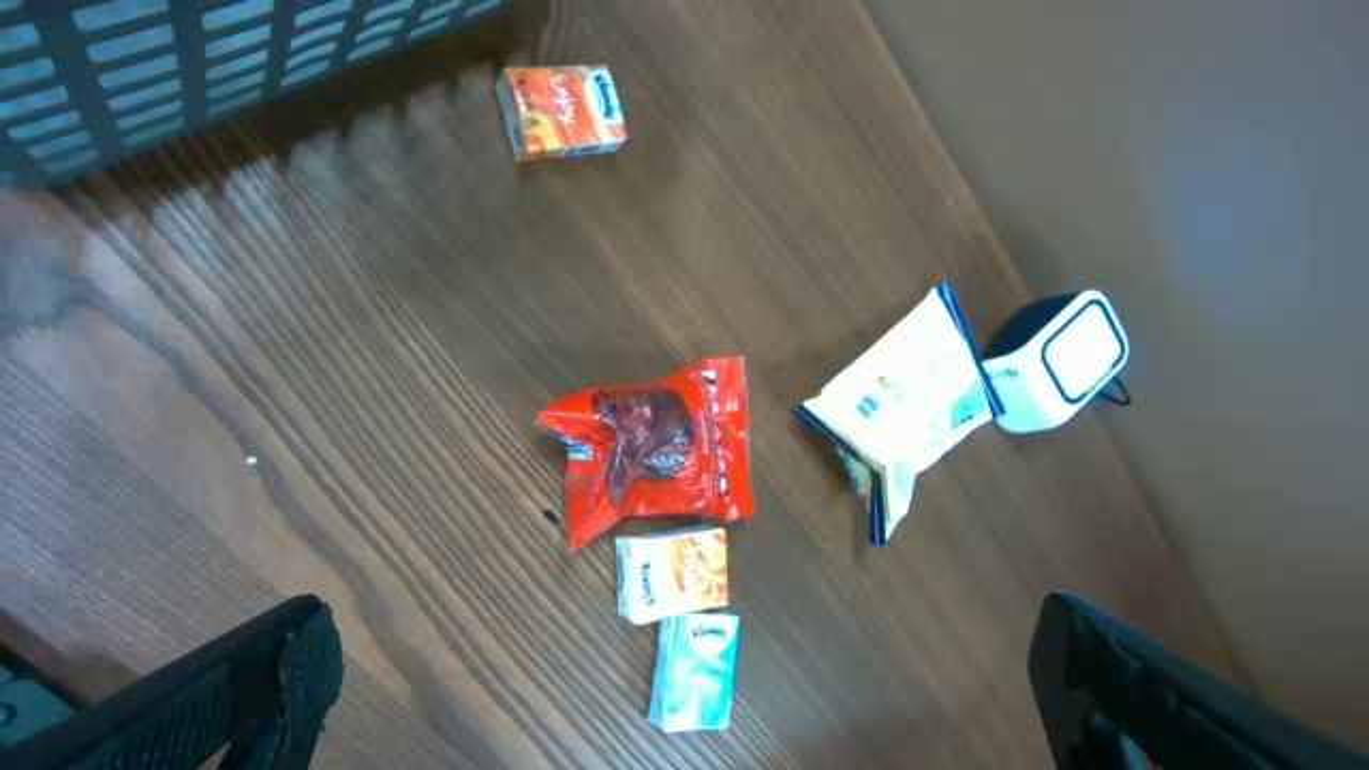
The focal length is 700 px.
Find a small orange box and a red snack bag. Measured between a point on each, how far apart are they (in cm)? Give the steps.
Small orange box: pixel (559, 99), depth ~ 43.6 cm
Red snack bag: pixel (657, 435), depth ~ 42.6 cm
Difference across the image ~ 22.0 cm
Depth difference = 43.6 - 42.6 = 1.0 cm
Distance = sqrt(difference across the image**2 + depth difference**2) = sqrt(22.0**2 + 1.0**2) = 22.0 cm
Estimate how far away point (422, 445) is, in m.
0.400
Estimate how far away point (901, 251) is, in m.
0.627
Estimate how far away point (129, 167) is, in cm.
34.1
